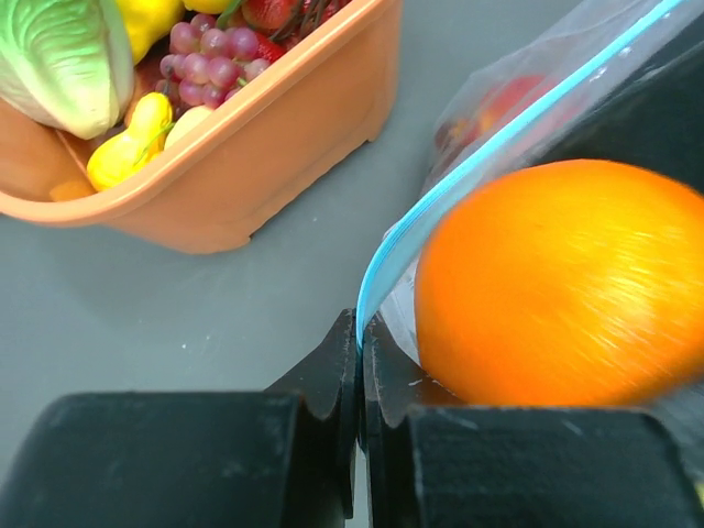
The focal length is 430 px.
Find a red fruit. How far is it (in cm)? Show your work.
Location: (270, 15)
Endpoints: (243, 15), (290, 15)
Size in pixels = 290 − 243 = 47 px
Physical size ≈ 3.2 cm
Depth = focal length × physical size / size in pixels = 430 × 3.2 / 47 = 29.3 cm
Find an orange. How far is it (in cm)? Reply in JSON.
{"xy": [561, 279], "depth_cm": 7.7}
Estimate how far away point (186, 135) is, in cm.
19.3
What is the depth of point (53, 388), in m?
0.351
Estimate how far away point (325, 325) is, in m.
0.338
